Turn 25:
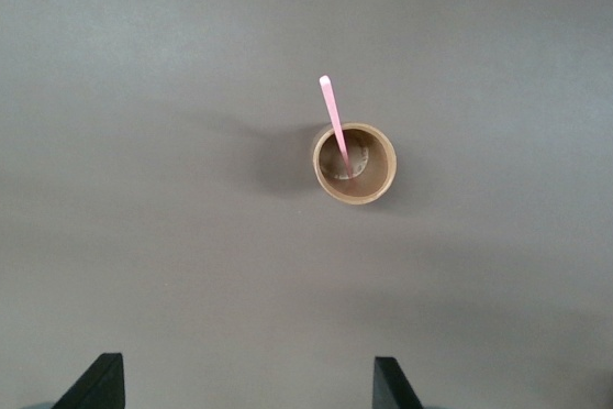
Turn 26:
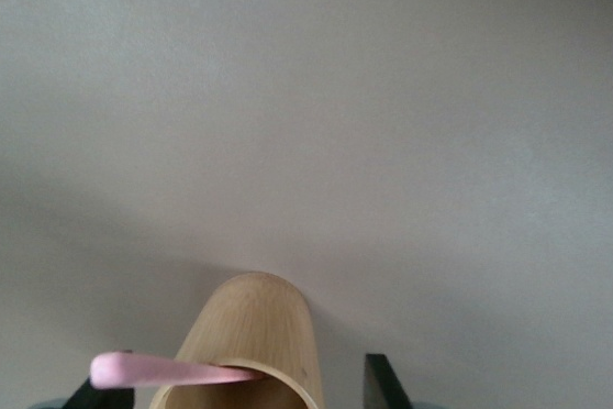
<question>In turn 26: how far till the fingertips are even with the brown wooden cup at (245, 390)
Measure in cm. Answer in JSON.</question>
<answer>{"result_cm": 11.2}</answer>
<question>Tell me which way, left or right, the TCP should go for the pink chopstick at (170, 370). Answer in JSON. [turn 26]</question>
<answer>{"result": "left"}</answer>
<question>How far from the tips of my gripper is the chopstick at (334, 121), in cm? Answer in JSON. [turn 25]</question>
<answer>{"result_cm": 27.2}</answer>
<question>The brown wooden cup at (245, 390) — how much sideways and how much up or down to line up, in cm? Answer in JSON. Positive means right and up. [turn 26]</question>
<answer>{"right_cm": -1.2, "up_cm": -7.4}</answer>
